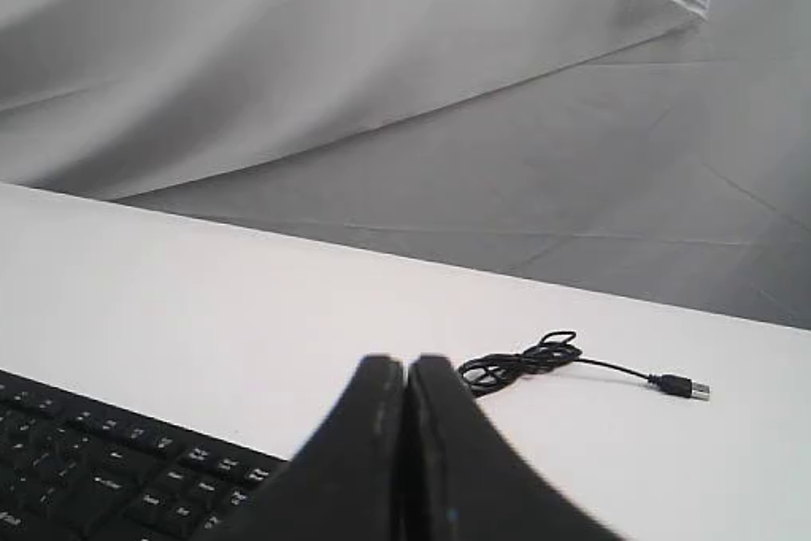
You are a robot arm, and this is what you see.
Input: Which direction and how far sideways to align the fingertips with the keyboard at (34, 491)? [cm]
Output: 17.7 cm left, more or less.
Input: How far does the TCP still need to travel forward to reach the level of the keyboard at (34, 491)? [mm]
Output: I'd say 222 mm.
